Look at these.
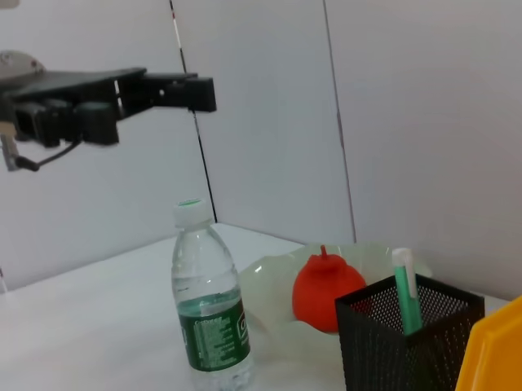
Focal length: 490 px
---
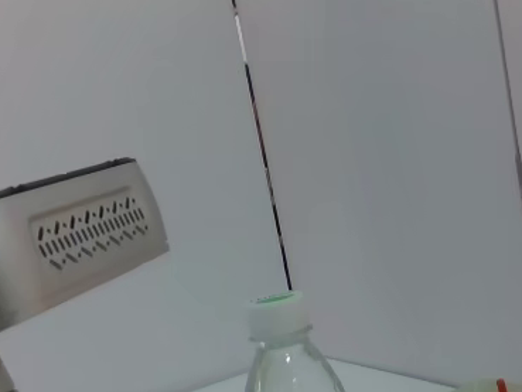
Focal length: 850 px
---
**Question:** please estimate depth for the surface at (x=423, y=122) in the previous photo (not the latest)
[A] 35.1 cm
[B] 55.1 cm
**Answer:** [B] 55.1 cm

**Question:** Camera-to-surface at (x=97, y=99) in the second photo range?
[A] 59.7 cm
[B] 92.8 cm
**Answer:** [B] 92.8 cm

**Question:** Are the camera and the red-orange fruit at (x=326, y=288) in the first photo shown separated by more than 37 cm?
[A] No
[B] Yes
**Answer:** [B] Yes

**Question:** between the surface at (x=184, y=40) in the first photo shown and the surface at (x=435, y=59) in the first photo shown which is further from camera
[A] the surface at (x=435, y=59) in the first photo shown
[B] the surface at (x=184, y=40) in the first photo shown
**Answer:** [B] the surface at (x=184, y=40) in the first photo shown

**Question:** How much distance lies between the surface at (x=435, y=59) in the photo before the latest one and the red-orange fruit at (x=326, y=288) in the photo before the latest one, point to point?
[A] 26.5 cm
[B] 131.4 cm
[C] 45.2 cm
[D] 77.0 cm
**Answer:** [A] 26.5 cm

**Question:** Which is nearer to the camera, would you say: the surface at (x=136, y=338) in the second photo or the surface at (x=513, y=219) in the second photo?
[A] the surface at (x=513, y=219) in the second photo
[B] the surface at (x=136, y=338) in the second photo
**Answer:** [A] the surface at (x=513, y=219) in the second photo

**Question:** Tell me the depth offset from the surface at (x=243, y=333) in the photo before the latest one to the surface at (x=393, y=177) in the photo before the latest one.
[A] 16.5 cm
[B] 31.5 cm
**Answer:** [A] 16.5 cm

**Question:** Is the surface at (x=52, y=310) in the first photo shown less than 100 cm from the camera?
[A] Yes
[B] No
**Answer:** [A] Yes

